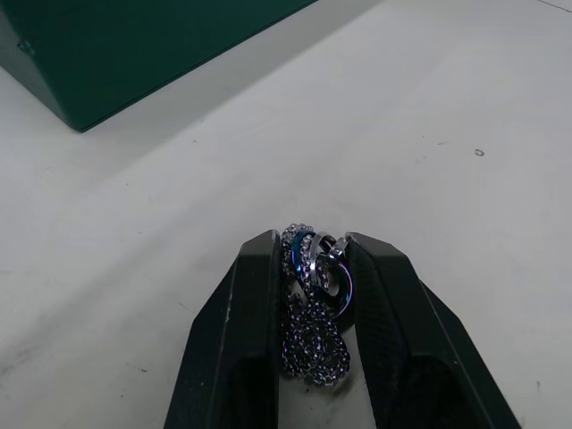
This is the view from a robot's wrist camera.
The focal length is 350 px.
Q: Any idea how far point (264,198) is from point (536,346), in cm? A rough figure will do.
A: 9 centimetres
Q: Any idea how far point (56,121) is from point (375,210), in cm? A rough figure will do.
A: 12 centimetres
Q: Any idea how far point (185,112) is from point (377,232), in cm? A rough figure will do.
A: 9 centimetres
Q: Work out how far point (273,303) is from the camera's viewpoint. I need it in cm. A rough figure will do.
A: 7 centimetres
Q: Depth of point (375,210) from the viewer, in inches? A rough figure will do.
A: 4 inches
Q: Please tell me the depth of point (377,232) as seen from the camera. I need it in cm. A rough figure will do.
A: 11 centimetres
